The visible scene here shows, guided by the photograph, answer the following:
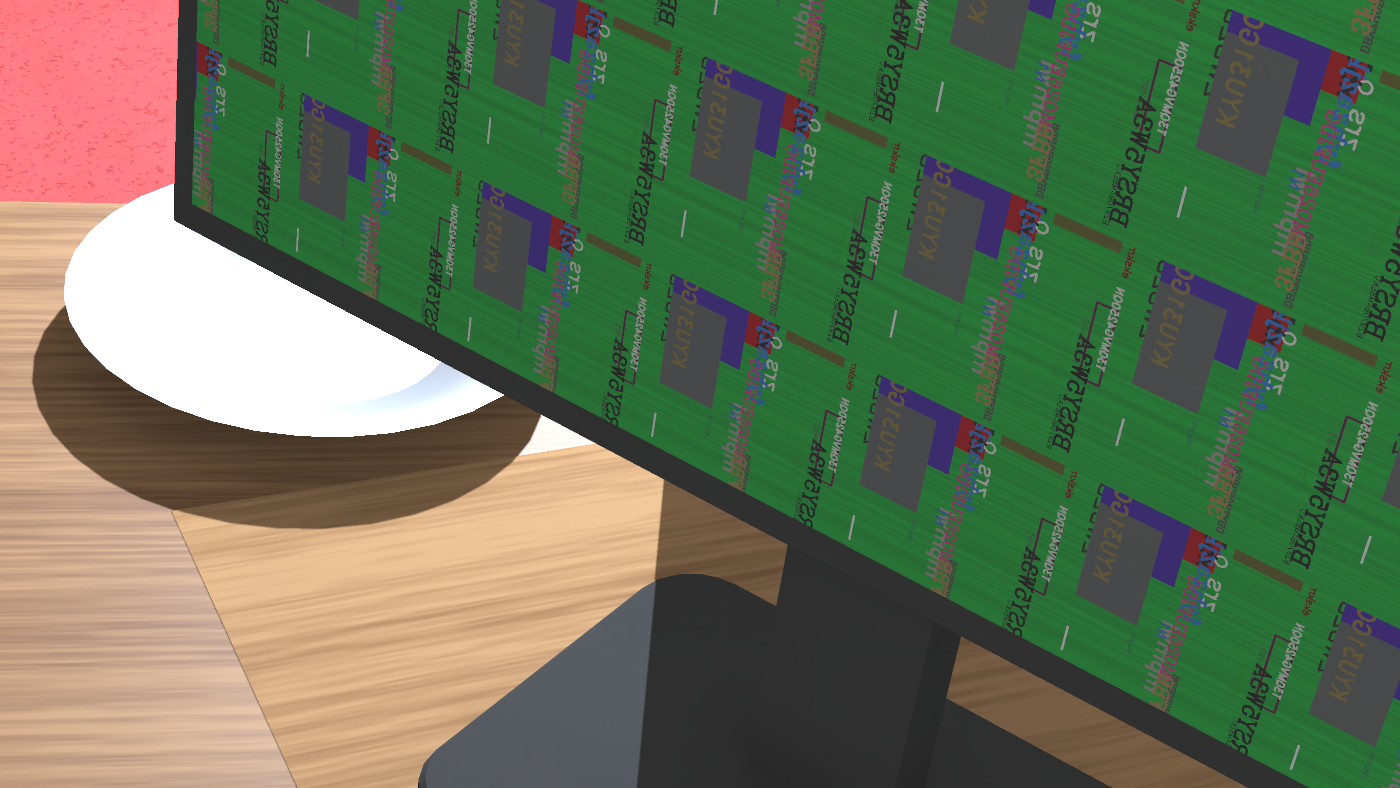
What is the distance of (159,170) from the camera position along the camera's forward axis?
237.4cm

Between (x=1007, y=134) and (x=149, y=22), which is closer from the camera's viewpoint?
(x=1007, y=134)

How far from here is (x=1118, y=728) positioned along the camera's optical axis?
0.979 metres

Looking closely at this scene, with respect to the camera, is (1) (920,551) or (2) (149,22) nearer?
(1) (920,551)

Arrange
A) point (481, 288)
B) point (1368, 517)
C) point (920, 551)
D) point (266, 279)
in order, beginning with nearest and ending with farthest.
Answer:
1. point (1368, 517)
2. point (920, 551)
3. point (481, 288)
4. point (266, 279)

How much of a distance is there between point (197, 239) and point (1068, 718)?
42.4 cm

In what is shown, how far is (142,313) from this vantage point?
1.099 meters

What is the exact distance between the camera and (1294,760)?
776 mm

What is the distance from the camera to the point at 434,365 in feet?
3.621

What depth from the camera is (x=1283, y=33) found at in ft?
2.243

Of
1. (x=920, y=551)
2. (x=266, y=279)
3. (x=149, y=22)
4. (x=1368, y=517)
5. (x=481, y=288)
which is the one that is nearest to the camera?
(x=1368, y=517)

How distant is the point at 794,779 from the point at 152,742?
0.705 feet

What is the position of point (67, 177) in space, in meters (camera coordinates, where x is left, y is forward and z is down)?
(0.545, 2.345, -0.186)

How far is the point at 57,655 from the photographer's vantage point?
3.078 ft

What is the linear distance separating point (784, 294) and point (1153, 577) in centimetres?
13.8

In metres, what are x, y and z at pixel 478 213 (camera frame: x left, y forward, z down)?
(0.071, 0.875, -0.058)

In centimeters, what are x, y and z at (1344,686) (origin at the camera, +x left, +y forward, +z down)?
(-17.9, 75.5, 8.1)

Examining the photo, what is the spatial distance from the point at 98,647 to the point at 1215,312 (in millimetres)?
422

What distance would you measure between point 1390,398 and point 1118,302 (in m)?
0.079

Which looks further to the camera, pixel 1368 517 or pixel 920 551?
pixel 920 551

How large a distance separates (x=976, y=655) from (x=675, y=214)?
257 millimetres

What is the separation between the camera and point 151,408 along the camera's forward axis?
1.062m

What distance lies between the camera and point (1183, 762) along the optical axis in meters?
0.969
